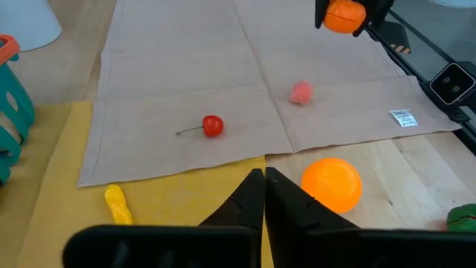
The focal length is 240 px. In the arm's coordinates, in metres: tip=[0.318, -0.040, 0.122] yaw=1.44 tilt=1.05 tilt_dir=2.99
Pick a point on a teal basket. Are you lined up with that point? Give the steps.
Teal basket: at (18, 111)
Where the gripper would land if lowered vertically: (245, 255)
Offset right in the image ~ -0.236 m
Offset up in the image ~ 0.122 m
Image right, in the arm's axes = (cos(yaw), sin(yaw)) = (cos(1.44), sin(1.44)) = (0.130, 0.991)
Image up, in the arm's axes = (-sin(yaw), cos(yaw)) = (-0.991, 0.130)
Move = offset right * image right + offset up * image up = -0.236 * (0.130, 0.991) + 0.122 * (-0.991, 0.130) = (-0.152, -0.218) m
New position = tip + move = (0.318, -0.040) + (-0.152, -0.218) = (0.166, -0.258) m
Length of the move = sqrt((-0.152)**2 + (-0.218)**2) = 0.266 m
Lined up (within 0.02 m)? 0.266 >= 0.02, so no
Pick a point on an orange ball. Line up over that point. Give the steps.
Orange ball: at (331, 182)
Where the gripper would land if lowered vertically: (245, 255)
Offset right in the image ~ 0.072 m
Offset up in the image ~ 0.049 m
Image right, in the arm's axes = (cos(yaw), sin(yaw)) = (cos(1.44), sin(1.44)) = (0.130, 0.991)
Image up, in the arm's axes = (-sin(yaw), cos(yaw)) = (-0.991, 0.130)
Move = offset right * image right + offset up * image up = 0.072 * (0.130, 0.991) + 0.049 * (-0.991, 0.130) = (-0.039, 0.078) m
New position = tip + move = (0.318, -0.040) + (-0.039, 0.078) = (0.279, 0.038) m
Length of the move = sqrt((-0.039)**2 + 0.078**2) = 0.087 m
Already lined up (within 0.02 m)? 0.087 >= 0.02, so no
